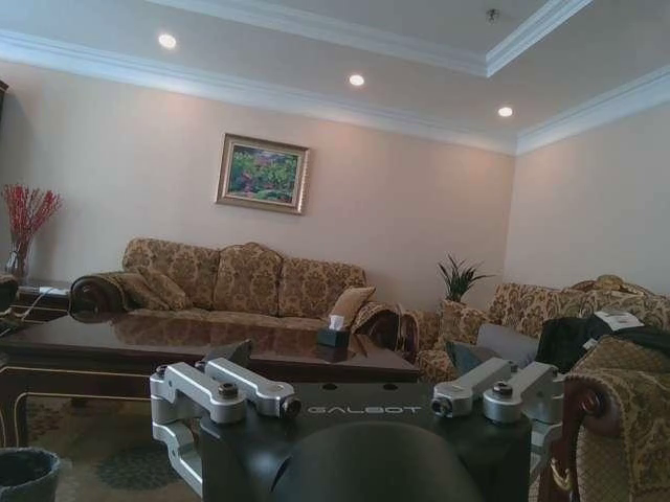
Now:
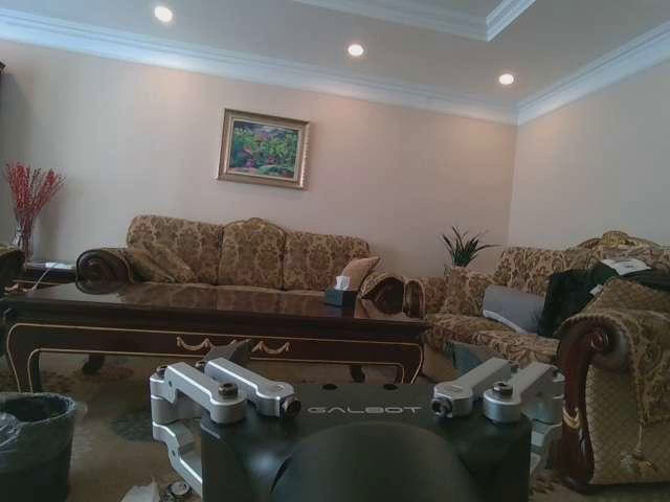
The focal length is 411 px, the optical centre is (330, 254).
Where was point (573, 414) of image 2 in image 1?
[563, 475]
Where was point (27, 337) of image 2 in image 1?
[15, 379]
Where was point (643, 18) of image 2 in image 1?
[639, 63]
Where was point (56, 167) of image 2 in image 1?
[54, 188]
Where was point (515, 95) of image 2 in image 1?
[514, 126]
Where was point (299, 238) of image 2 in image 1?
[296, 265]
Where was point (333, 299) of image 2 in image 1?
[327, 339]
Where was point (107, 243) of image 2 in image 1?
[102, 267]
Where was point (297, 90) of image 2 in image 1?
[298, 116]
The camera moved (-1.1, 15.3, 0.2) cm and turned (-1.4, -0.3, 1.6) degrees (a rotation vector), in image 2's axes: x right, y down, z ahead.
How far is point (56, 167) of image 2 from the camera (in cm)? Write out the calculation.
Same point in image 1: (54, 188)
Lens distortion: small
Without the rotation = (54, 188) rotated by (1.4, 0.3, -1.6) degrees = (54, 186)
Shift in y = 186 - 167 = 19 px
Pixels from centre = 186 - 254 = -68 px
Depth = (focal length * move down - pixels from centre * move ahead) / shift = (411 * 15.3 - (-68) * 0.2) / 19 = (6288.3 - (-13.6)) / 19 = 6301.9 / 19 = 331.7 cm
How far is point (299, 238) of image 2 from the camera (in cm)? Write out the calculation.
Same point in image 1: (296, 265)
Lens distortion: small
Without the rotation = (296, 265) rotated by (1.4, 0.3, -1.6) degrees = (298, 256)
Shift in y = 256 - 238 = 18 px
Pixels from centre = 256 - 254 = 2 px
Depth = (focal length * move down - pixels from centre * move ahead) / shift = (411 * 15.3 - 2 * 0.2) / 18 = (6288.3 - 0.4) / 18 = 6287.9 / 18 = 349.3 cm
